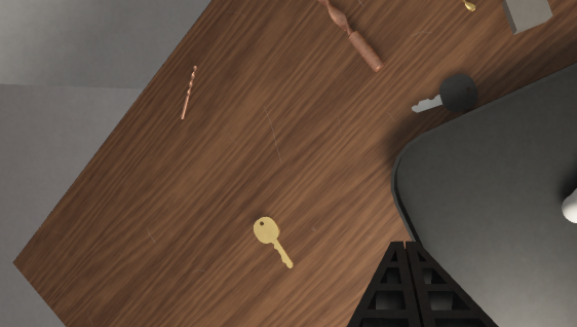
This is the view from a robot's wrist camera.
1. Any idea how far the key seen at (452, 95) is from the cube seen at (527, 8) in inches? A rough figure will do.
Roughly 3 inches.
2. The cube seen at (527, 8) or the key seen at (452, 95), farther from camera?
It would be the key.
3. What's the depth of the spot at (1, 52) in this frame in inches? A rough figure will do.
Roughly 28 inches.
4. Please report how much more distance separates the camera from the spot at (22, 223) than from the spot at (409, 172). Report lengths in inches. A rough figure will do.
The gap is 54 inches.
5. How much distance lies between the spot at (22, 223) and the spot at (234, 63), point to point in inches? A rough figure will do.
Approximately 63 inches.
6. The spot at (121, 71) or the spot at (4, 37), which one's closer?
The spot at (4, 37).
